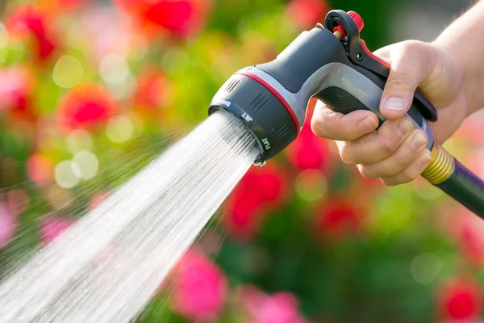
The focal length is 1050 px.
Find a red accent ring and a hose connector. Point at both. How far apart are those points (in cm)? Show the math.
Red accent ring: at (276, 95), depth: about 72.8 cm
Hose connector: at (439, 166), depth: about 83.2 cm
Gap across the image: about 14.1 cm
Depth gap = 83.2 - 72.8 = 10.4 cm
Distance = sqrt(gap across the image^2 + depth gap^2) = sqrt(14.1^2 + 10.4^2) = 17.5 cm
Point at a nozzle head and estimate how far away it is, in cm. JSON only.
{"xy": [257, 113], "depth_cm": 72.1}
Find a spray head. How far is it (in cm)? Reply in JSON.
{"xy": [281, 89], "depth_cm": 73.2}
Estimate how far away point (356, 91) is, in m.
0.787
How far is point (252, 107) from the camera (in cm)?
72.1
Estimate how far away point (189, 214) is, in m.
0.720
